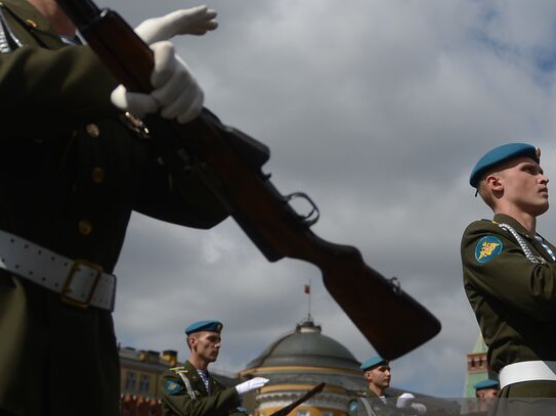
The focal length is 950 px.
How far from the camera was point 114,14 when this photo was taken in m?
2.34

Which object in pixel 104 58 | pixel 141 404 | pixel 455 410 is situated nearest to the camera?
pixel 104 58

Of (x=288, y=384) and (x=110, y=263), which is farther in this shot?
(x=288, y=384)

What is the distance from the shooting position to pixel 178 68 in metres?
2.29

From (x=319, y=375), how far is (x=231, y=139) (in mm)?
66453

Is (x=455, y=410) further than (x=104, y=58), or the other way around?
(x=455, y=410)

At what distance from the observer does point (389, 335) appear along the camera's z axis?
9.07 feet

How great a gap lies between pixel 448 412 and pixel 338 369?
5707 centimetres

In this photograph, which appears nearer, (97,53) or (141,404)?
(97,53)

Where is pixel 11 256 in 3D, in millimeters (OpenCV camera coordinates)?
(-627, 111, 2338)

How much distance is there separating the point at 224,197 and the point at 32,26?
734 millimetres

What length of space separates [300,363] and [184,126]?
238 ft

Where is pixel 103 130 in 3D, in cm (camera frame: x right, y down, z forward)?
(-48, -22, 267)

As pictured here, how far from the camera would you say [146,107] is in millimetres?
2326

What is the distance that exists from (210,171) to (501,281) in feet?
8.09

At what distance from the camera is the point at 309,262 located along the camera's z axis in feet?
8.84

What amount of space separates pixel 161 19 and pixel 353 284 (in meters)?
0.91

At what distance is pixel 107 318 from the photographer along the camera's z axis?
2.62 meters

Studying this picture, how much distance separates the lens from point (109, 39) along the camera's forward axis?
7.71 ft

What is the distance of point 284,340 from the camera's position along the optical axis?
264ft

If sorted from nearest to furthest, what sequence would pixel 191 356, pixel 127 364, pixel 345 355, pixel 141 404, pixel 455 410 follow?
pixel 191 356, pixel 455 410, pixel 141 404, pixel 127 364, pixel 345 355

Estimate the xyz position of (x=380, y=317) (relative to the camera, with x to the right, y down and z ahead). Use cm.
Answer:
(30, 31, 275)

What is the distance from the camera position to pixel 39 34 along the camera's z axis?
2.73 m
